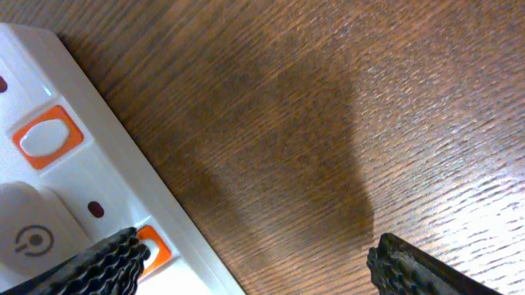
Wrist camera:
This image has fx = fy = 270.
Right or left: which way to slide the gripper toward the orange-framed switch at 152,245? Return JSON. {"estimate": "left"}
